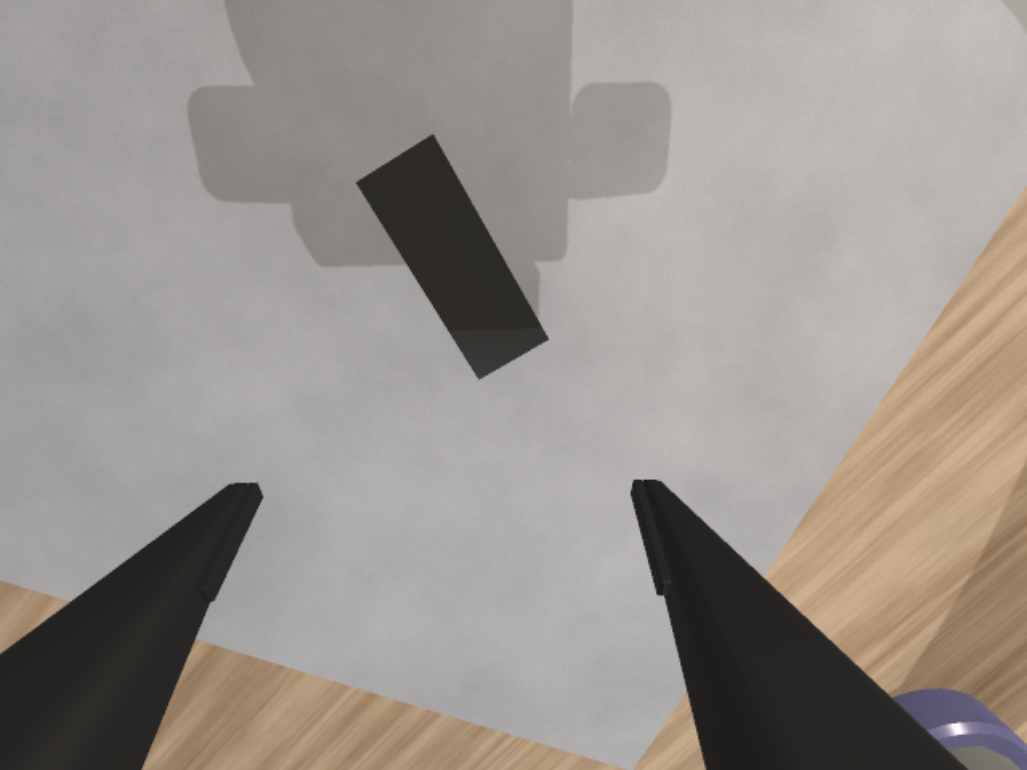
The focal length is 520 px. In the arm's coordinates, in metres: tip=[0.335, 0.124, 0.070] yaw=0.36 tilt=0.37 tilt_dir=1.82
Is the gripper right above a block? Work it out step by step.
Block: at (453, 257)
Spot straight below the gripper: (462, 366)
Offset right in the image ≈ -0.001 m
Offset up in the image ≈ 0.040 m
Image right, in the arm's axes = (cos(yaw), sin(yaw)) = (cos(0.36), sin(0.36)) = (0.936, 0.352)
Image up, in the arm's axes = (-sin(yaw), cos(yaw)) = (-0.352, 0.936)
Move = offset right · image right + offset up · image up = -0.001 · (0.936, 0.352) + 0.040 · (-0.352, 0.936) = (-0.015, 0.037) m
New position = tip + move = (0.335, 0.124) + (-0.015, 0.037) = (0.320, 0.161) m
Distance to move = √((-0.015)² + 0.037²) = 0.040 m
Lined up (within 0.02 m)? 0.040 ≥ 0.02, so no
